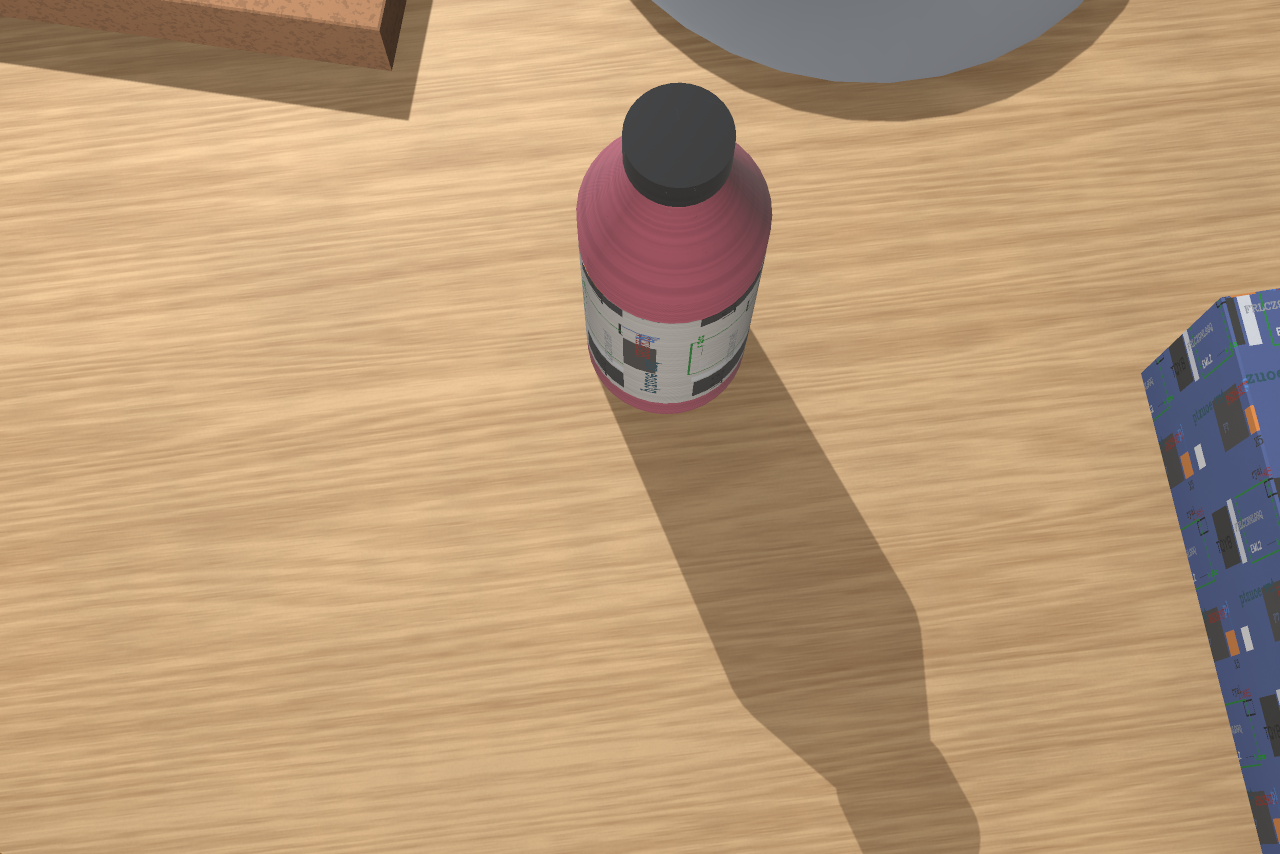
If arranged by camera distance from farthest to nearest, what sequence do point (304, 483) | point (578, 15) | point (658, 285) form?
point (578, 15) → point (304, 483) → point (658, 285)

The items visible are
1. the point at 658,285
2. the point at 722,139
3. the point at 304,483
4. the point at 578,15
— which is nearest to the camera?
the point at 722,139

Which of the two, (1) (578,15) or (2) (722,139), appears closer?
(2) (722,139)

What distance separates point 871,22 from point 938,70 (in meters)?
0.032

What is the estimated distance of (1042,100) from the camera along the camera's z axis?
0.624m

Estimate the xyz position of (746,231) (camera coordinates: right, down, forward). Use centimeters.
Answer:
(3.0, -5.6, 46.7)

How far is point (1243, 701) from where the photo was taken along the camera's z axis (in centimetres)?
54.9

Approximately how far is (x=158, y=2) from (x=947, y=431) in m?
0.327

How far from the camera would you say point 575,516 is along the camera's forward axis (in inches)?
22.94

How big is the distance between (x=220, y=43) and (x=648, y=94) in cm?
25.7

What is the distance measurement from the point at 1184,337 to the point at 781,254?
146 mm

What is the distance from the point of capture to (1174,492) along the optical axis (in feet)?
1.908

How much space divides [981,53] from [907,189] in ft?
0.189

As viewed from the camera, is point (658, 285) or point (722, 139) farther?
point (658, 285)

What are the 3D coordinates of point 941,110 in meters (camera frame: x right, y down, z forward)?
(0.114, -0.120, 0.623)

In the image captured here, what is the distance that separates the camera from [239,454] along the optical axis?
23.15 inches

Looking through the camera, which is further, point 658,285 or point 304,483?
point 304,483

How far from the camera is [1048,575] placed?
22.76 inches

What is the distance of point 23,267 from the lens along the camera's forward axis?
0.606 m

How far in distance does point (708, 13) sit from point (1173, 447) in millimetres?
233

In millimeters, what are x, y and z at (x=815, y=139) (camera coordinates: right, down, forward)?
(66, -109, 620)

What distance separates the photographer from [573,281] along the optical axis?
0.605 m

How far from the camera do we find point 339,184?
614 millimetres
